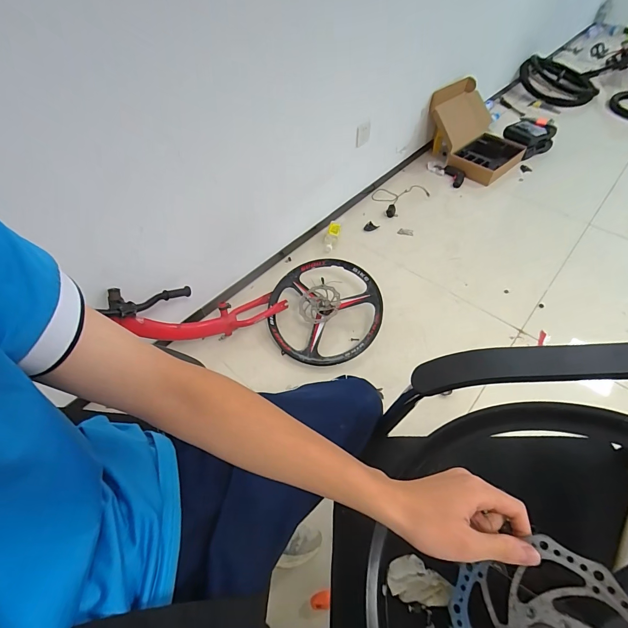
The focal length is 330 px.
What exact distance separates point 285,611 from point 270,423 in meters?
0.709

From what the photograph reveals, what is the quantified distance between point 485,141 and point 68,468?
221.7 cm

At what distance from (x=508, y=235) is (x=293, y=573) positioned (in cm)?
154.8

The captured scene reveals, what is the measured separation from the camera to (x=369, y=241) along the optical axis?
1.521 meters

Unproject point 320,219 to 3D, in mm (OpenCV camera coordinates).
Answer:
(30, -423, 1494)

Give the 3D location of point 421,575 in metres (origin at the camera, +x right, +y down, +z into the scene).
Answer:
(0.129, 0.313, 0.400)

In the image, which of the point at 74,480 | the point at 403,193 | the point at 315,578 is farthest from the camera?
the point at 403,193

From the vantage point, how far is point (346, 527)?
0.522m

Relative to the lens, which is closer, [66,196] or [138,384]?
[138,384]

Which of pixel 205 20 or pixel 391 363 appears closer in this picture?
pixel 205 20

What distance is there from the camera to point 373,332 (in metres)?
1.146

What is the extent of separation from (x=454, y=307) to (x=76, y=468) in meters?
1.180

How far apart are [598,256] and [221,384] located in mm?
1717

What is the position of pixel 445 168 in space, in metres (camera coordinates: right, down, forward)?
(0.726, -0.805, 1.844)

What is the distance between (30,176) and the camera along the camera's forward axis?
2.424 ft

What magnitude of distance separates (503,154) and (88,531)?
7.023 feet

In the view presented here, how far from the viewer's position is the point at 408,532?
0.301 meters

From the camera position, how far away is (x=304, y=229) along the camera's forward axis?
1.457 m

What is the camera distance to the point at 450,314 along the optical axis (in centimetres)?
117.3

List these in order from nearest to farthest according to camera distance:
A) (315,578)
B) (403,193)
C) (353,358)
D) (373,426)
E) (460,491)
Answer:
(460,491), (373,426), (315,578), (353,358), (403,193)

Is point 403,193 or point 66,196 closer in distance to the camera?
point 66,196

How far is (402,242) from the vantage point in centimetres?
151.6

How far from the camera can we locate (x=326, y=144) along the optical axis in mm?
1278
